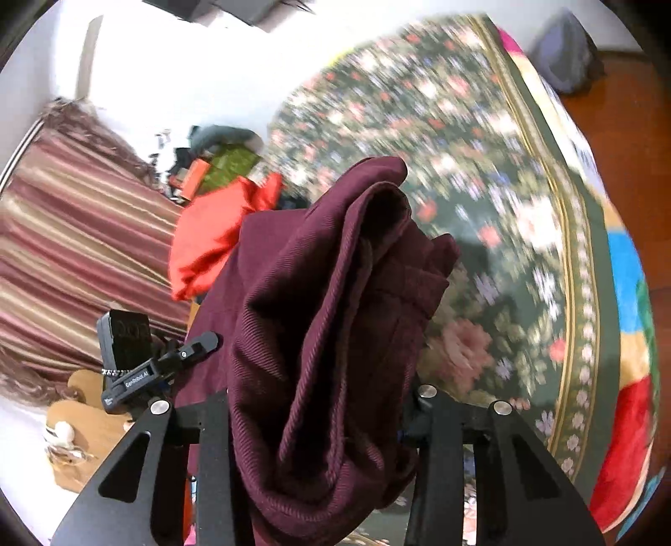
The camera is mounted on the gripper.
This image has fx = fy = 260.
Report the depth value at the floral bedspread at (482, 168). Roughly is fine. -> 24 cm from the camera.
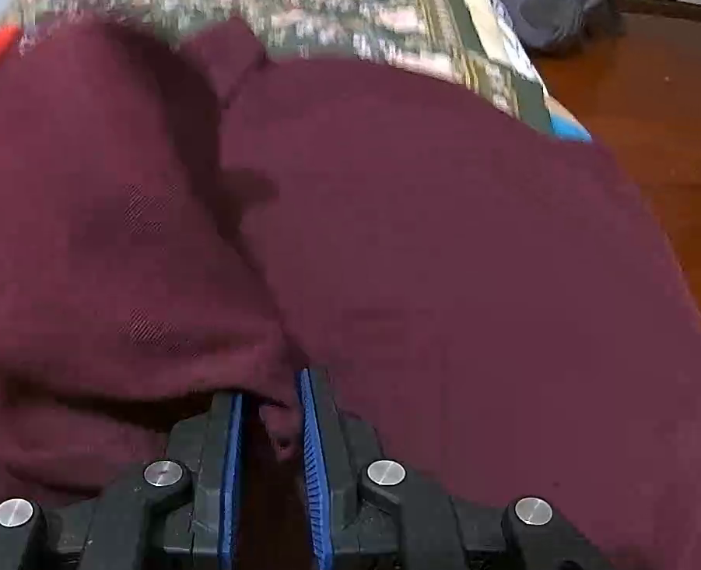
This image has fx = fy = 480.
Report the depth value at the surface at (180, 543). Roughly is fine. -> 6 cm from the camera.
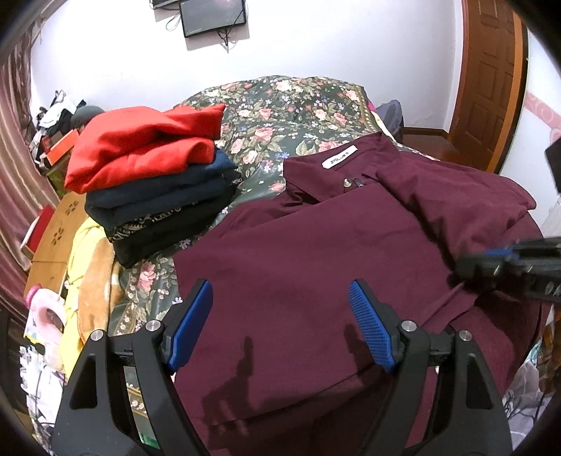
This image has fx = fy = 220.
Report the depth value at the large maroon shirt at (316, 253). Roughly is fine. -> 22 cm from the camera.
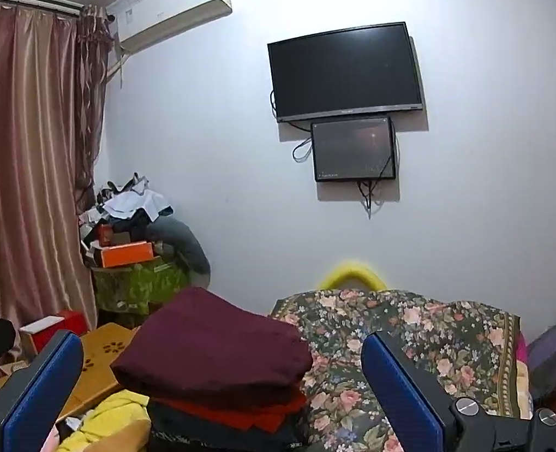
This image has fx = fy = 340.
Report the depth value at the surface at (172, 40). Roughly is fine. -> 180 cm from the camera.
